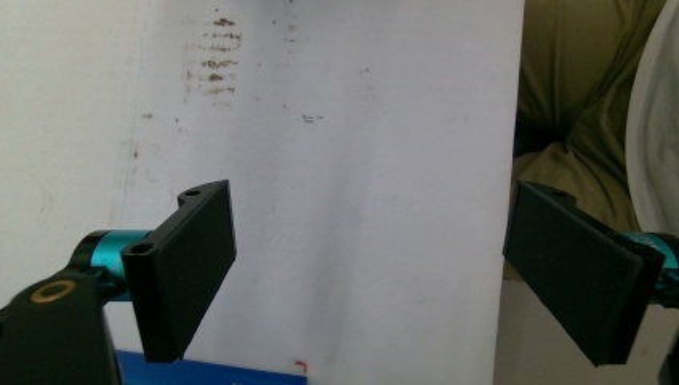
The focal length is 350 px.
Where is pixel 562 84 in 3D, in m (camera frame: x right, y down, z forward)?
(0.266, -0.129, 0.411)

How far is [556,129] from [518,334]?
598 mm

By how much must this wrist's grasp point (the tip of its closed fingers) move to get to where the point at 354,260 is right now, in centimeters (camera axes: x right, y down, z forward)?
(0.2, 4.4, 15.3)

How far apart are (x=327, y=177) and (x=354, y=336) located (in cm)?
12.3

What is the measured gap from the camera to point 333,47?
0.898ft

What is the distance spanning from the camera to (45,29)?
0.273 m

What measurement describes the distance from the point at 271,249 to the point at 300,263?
0.025 meters

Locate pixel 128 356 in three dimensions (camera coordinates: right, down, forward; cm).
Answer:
(-15.8, 12.3, 25.8)

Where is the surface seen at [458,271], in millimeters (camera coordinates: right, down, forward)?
(91, 61, 266)

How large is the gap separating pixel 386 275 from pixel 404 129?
0.113 metres

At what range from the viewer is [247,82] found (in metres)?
0.272

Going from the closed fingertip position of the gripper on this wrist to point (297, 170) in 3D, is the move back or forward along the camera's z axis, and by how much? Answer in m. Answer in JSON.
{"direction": "forward", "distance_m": 0.156}

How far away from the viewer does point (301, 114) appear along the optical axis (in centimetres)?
27.1

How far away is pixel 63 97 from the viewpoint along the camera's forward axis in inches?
10.66

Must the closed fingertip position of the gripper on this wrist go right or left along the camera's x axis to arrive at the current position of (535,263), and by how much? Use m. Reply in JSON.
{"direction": "right", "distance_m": 0.043}

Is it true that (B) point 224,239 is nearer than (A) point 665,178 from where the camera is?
Yes

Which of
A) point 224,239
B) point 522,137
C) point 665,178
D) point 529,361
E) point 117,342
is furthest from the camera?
point 529,361

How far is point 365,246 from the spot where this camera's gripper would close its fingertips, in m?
0.157

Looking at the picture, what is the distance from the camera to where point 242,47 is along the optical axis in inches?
10.76

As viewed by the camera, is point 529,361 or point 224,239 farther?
point 529,361

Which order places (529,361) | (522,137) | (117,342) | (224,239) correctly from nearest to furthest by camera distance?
(224,239), (117,342), (522,137), (529,361)

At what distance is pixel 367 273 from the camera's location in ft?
0.872

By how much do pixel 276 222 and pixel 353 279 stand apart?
73 millimetres

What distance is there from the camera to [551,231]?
86 millimetres

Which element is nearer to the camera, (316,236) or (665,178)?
(316,236)

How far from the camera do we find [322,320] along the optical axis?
264 mm

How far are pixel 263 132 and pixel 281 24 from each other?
0.285 ft
